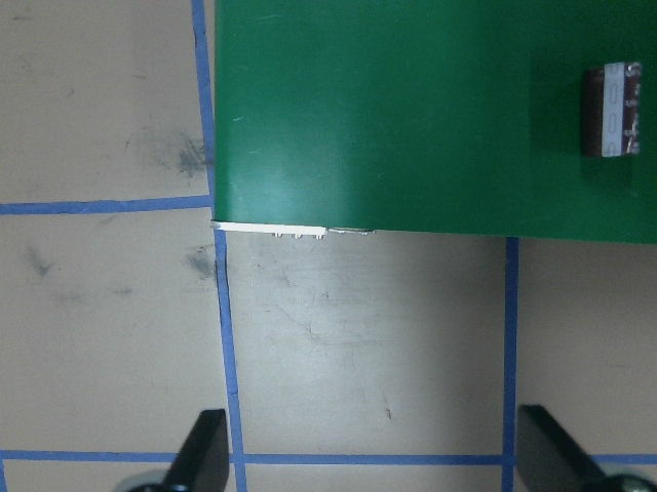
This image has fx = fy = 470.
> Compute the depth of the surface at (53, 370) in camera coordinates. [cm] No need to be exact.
around 44 centimeters
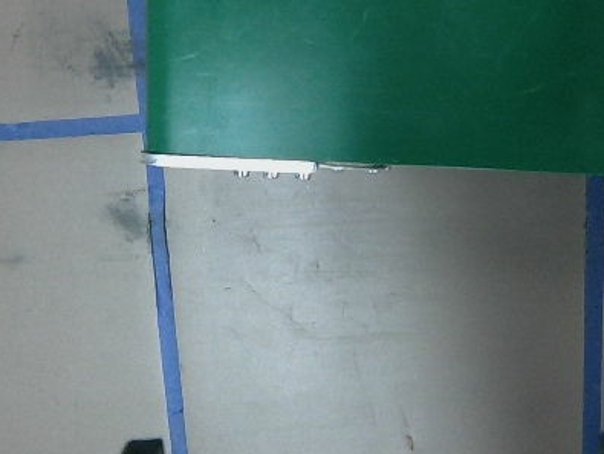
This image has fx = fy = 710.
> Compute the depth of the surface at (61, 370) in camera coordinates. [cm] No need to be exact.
around 44 centimeters
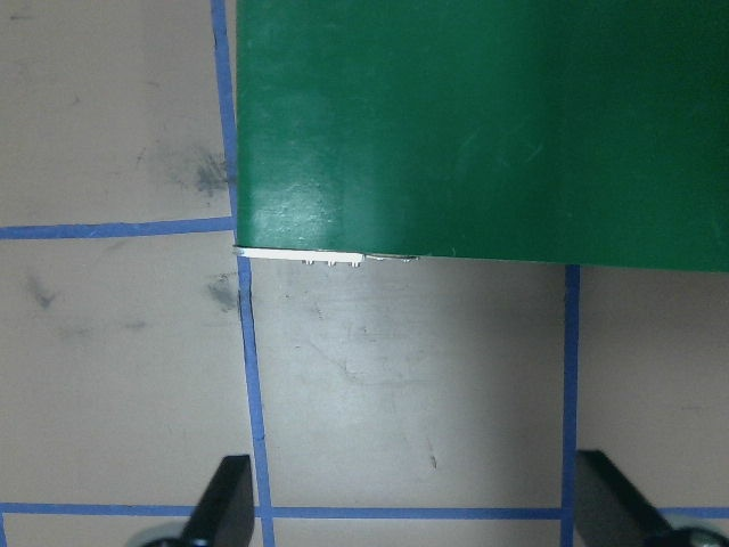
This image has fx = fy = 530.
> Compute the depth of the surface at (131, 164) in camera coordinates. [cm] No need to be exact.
around 39 centimeters
